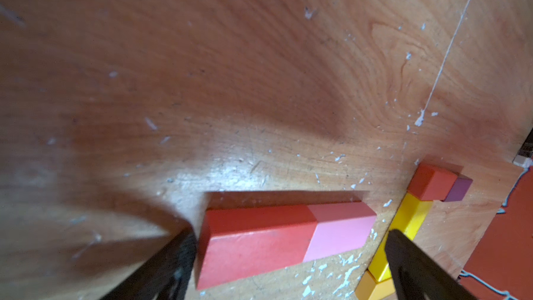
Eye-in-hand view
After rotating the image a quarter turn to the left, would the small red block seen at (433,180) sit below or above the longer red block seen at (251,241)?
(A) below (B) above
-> B
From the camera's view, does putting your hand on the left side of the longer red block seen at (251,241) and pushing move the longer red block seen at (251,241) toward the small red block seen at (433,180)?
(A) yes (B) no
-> A
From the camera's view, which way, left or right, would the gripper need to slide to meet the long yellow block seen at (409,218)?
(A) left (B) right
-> B
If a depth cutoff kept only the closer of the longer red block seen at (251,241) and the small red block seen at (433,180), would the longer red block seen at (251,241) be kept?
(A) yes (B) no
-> A
